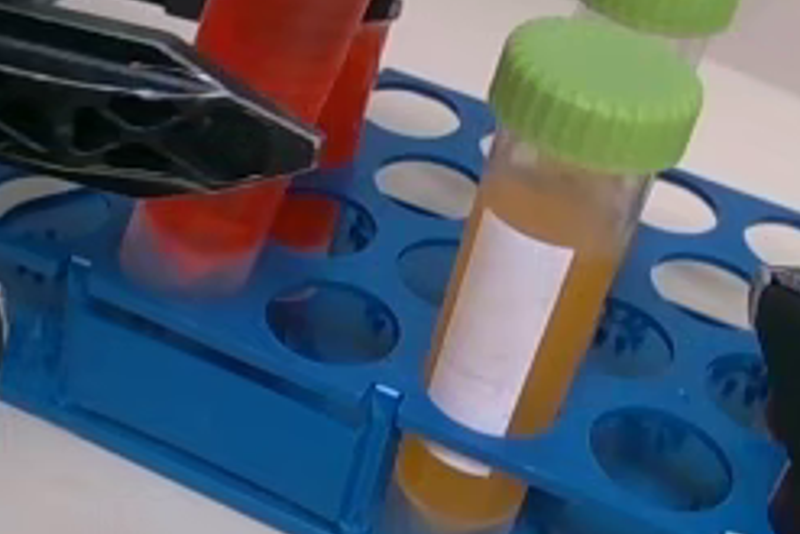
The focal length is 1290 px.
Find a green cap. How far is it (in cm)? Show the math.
Location: (604, 98)
Edge pixels: (501, 63), (691, 127)
Apparent size = sqrt((691 - 501)**2 + (127 - 63)**2) = 200 px
Actual size ~ 3.2 cm
Distance = focal length * actual size / apparent size = 1290 * 3.2 / 200 = 20.6 cm
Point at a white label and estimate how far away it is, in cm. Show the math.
Location: (516, 276)
Edge pixels: (455, 311), (540, 342)
Apparent size = sqrt((540 - 455)**2 + (342 - 311)**2) = 90 px
Actual size ~ 1.6 cm
Distance = focal length * actual size / apparent size = 1290 * 1.6 / 90 = 22.9 cm
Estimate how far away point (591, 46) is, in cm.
21.3
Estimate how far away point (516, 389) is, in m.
0.231
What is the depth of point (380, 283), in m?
0.270
